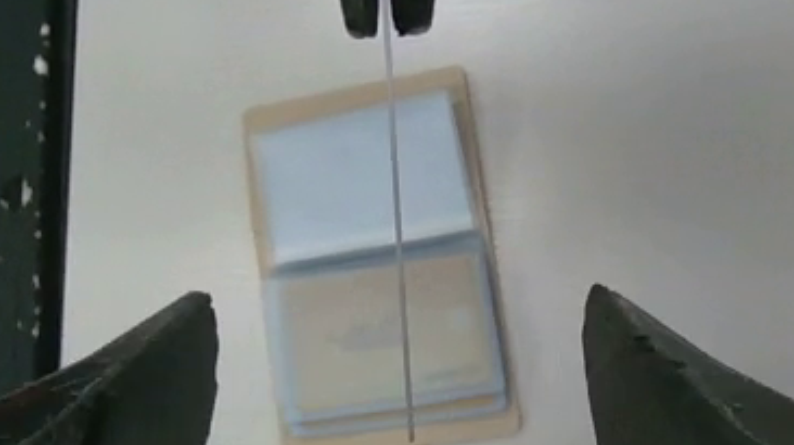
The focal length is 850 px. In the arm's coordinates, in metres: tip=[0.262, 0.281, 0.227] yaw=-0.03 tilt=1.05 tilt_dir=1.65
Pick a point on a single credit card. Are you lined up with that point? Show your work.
Single credit card: pixel (398, 218)
Where the gripper would land, going straight down: (495, 333)
Error right in the picture ≈ -0.041 m
Error up in the picture ≈ 0.049 m
Picture right, in the arm's axes = (cos(yaw), sin(yaw)) = (cos(-0.03), sin(-0.03)) = (1.000, -0.030)
Picture up, in the arm's axes = (-sin(yaw), cos(yaw)) = (0.030, 1.000)
Move = error right * picture right + error up * picture up = -0.041 * (1.000, -0.030) + 0.049 * (0.030, 1.000) = (-0.040, 0.050) m
New position = tip + move = (0.262, 0.281) + (-0.040, 0.050) = (0.222, 0.331) m
Distance to move = sqrt((-0.040)^2 + 0.050^2) = 0.064 m
Lined up (within 0.02 m)? 0.064 >= 0.02, so no
